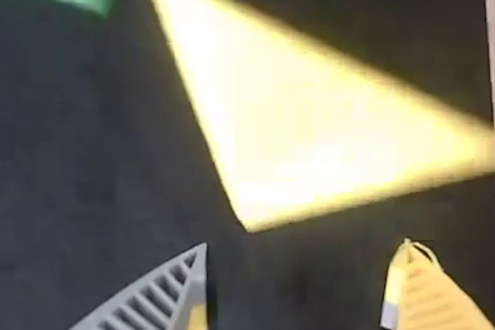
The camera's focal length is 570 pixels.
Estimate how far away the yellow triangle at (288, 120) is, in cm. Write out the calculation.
Physical size ~ 5.2 cm
Opposite edges: (240, 219), (326, 46)
Apparent size = sqrt((326 - 240)**2 + (219 - 46)**2) = 193 px
Distance from the camera = focal length * physical size / apparent size = 570 * 5.2 / 193 = 15.4 cm
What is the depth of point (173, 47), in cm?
13.8
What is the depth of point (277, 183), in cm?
15.2
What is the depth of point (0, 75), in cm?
14.1
